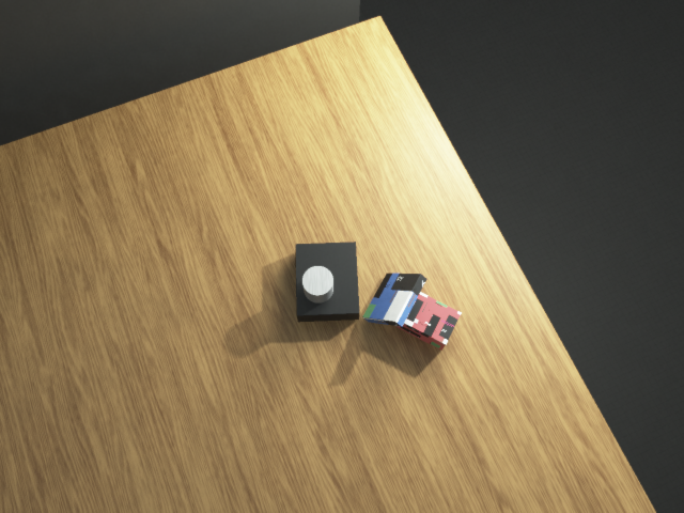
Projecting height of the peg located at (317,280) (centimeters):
3.6 centimeters
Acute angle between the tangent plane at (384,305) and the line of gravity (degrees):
38°
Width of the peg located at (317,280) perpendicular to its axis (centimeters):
4.1 centimeters
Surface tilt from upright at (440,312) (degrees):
90°
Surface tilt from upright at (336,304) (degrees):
90°
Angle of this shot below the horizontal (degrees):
69°
